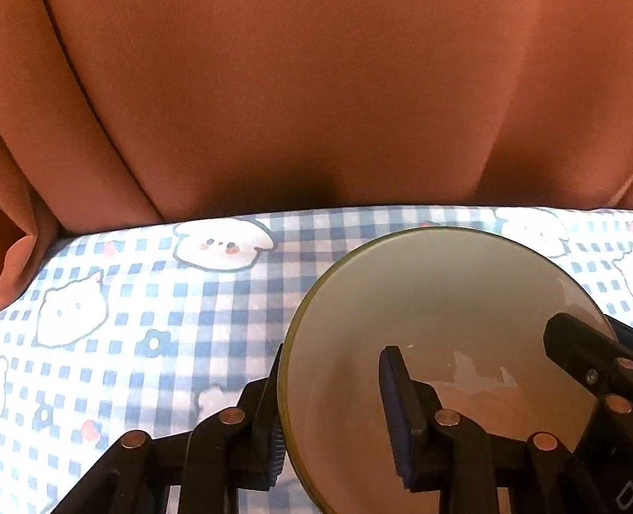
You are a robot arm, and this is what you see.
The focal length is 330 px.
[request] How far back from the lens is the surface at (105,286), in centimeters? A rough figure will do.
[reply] around 29 cm
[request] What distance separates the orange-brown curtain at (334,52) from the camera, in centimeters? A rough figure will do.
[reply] around 21 cm
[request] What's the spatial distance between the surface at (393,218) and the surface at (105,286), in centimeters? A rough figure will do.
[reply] around 30 cm
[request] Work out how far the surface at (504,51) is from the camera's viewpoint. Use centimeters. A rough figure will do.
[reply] around 19 cm
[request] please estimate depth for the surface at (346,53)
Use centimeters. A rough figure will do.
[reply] around 21 cm
